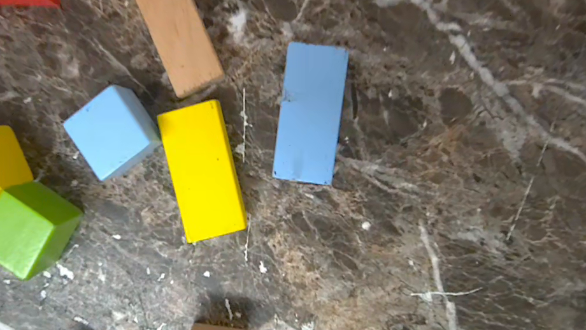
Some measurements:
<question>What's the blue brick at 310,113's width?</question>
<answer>approximately 0.029 m</answer>
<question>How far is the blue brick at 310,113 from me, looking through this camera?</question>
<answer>approximately 0.201 m</answer>
